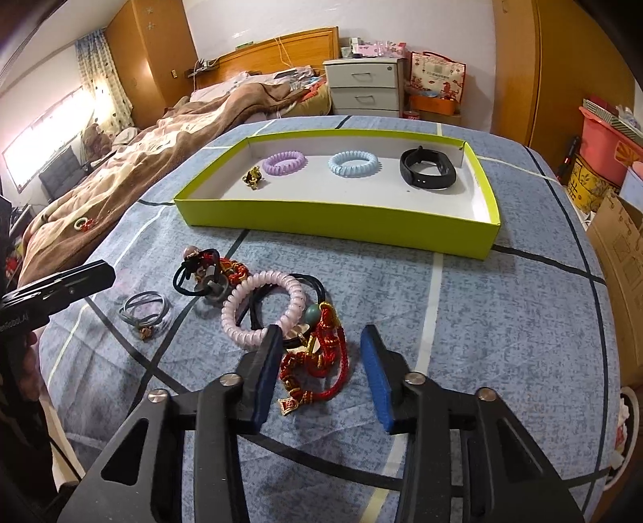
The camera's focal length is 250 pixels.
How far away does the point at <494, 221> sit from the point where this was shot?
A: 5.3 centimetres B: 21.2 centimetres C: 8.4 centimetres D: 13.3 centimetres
D: 13.3 centimetres
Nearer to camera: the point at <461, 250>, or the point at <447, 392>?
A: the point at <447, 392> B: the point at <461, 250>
A: the point at <447, 392>
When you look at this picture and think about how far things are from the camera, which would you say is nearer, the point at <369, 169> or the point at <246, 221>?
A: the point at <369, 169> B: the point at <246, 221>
B: the point at <246, 221>
